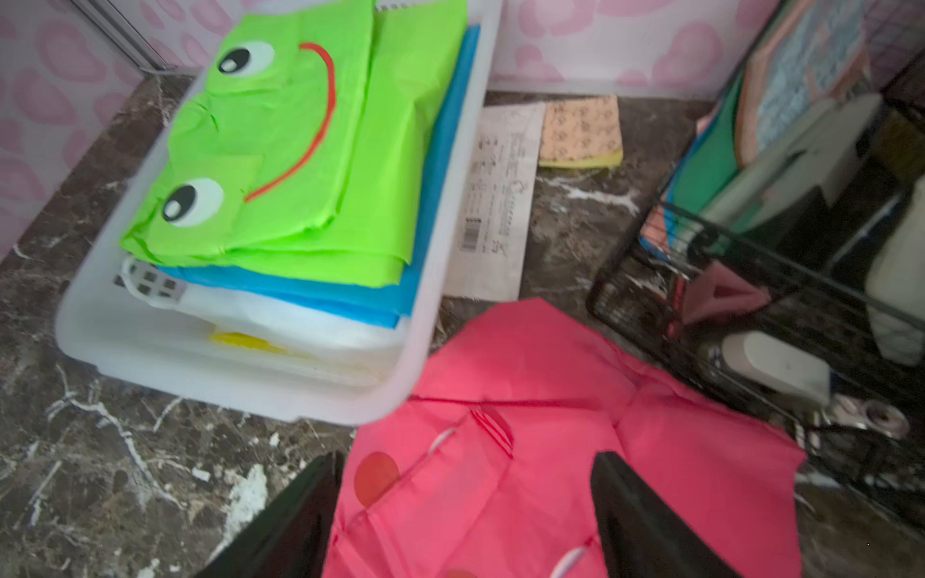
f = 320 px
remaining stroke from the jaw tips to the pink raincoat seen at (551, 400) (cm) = 10.7
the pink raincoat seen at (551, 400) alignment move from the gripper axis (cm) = right: 6.3, down: 7.6
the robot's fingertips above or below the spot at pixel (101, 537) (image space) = above
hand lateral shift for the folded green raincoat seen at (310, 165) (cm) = left: 9.9
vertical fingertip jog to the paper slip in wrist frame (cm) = up: 2.1
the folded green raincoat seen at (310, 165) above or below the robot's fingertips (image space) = above
